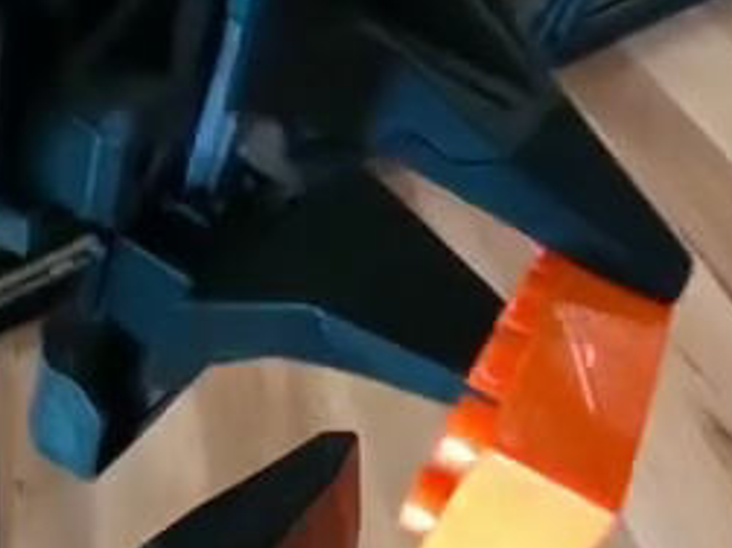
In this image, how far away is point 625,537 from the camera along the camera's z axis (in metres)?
0.346

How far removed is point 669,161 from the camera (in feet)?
1.545

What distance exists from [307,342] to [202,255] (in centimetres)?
2.5

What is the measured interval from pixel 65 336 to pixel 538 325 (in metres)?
0.111

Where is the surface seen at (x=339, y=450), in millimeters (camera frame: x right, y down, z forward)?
(-2, 19, 101)

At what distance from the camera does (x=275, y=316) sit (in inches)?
6.76

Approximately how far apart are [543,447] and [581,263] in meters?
0.038

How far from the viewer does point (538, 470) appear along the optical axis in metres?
0.113

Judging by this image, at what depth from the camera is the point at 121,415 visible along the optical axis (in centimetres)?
20.7

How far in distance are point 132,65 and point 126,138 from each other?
12mm

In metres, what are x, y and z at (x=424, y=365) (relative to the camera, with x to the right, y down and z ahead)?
(0.011, 0.016, 0.165)

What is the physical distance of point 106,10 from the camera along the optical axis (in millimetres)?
147

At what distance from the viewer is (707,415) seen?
0.366 metres

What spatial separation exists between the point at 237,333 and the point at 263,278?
0.012 m

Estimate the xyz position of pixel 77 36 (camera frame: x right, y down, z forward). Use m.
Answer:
(-0.041, -0.034, 0.146)

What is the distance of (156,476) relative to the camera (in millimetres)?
463

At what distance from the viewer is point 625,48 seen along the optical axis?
21.43 inches

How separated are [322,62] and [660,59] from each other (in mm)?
424
